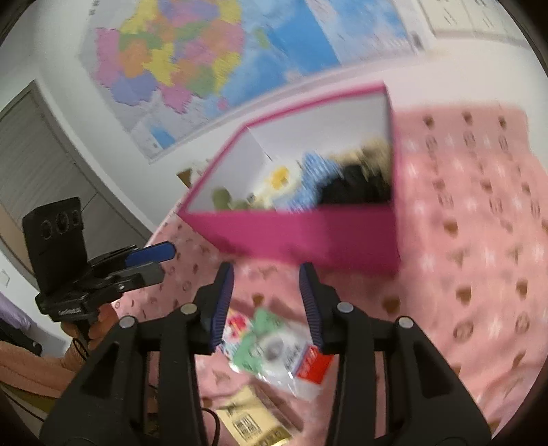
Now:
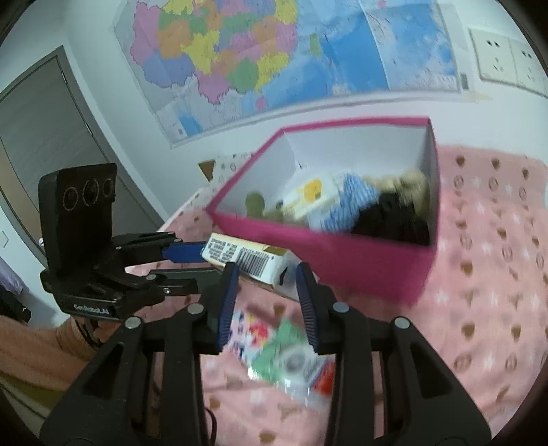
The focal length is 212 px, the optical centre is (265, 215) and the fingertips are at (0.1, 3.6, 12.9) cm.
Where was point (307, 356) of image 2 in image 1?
[285, 342]
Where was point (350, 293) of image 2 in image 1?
[327, 272]
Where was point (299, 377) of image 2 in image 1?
[280, 365]
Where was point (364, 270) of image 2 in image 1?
[330, 245]
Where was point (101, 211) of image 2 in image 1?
[74, 237]
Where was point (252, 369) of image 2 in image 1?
[233, 362]
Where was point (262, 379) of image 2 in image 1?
[245, 371]
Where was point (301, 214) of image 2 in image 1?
[270, 202]
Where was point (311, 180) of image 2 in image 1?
[278, 169]
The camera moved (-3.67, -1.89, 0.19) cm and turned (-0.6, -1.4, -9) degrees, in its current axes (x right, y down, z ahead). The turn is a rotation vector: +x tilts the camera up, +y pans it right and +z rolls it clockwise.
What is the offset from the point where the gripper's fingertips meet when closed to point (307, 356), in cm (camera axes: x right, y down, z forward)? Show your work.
Same point in image 1: (285, 342)
Lens distortion: too large to triangulate
Depth by eye ≈ 17.0 cm
Right of the camera ≈ 4.1 cm
Down from the camera ≈ 13.7 cm
From the fingertips = (right, down, depth) - fingertips = (4.1, 13.7, 17.0) - (0.1, 3.6, 12.9) = (4.0, 10.1, 4.1) cm
Between the fingers? no
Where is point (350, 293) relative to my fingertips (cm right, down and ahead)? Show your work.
Same point in image 1: (327, 272)
Lens distortion: too large to triangulate
Depth by eye ≈ 22.4 cm
Right of the camera ≈ 10.0 cm
Down from the camera ≈ 9.2 cm
From the fingertips = (right, down, depth) - fingertips = (10.0, 9.2, 22.4) - (0.1, 3.6, 12.9) = (9.9, 5.6, 9.5) cm
Between the fingers? no
